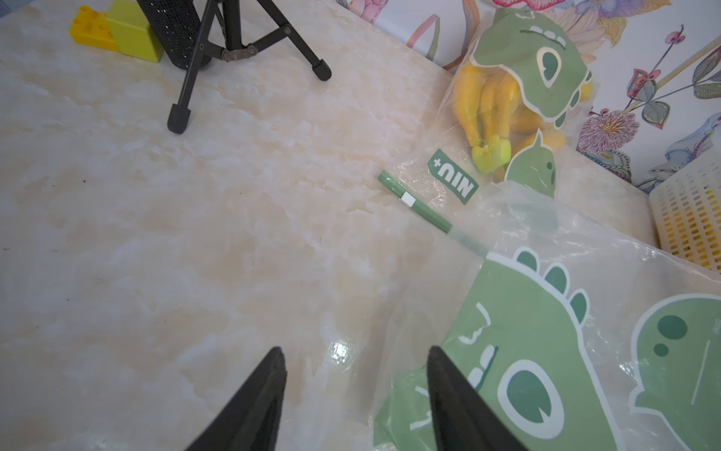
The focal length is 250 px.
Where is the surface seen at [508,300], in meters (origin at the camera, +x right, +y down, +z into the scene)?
(0.096, 0.048, 0.160)

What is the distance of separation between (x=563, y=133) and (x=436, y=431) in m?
0.405

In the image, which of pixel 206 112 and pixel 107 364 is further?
pixel 206 112

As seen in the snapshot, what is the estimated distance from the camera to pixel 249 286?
190mm

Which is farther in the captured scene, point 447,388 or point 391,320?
point 391,320

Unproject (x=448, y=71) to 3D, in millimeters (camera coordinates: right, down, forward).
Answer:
(159, -240, 437)

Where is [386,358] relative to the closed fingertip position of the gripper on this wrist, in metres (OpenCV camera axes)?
(0.023, 0.054, 0.107)

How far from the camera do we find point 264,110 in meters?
0.256

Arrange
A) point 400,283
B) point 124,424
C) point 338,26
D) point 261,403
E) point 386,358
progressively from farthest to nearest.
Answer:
point 338,26
point 400,283
point 386,358
point 124,424
point 261,403

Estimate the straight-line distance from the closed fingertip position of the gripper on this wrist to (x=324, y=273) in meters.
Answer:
0.121

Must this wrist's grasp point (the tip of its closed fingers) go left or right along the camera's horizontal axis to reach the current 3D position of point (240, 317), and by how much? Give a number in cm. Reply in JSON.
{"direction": "left", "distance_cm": 8.3}

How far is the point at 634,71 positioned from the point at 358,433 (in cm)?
55.2

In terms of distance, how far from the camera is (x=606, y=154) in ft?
1.540

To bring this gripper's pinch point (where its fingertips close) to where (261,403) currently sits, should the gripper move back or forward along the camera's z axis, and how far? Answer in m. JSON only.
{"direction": "back", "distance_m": 0.022}

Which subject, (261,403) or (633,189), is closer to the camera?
(261,403)

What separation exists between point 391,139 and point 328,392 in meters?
0.245

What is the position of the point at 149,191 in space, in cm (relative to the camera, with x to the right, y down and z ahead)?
(-15.8, -2.0, 19.3)

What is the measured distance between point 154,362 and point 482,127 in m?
0.378

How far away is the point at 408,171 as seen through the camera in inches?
11.28

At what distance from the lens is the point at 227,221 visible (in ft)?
0.666

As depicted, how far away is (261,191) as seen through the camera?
0.222m

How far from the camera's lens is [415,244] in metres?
0.254

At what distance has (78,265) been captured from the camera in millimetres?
163

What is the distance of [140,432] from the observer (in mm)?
144

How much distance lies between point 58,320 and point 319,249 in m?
0.164

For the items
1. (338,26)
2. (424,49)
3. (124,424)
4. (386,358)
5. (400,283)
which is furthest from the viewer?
(424,49)

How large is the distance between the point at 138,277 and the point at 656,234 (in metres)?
0.691
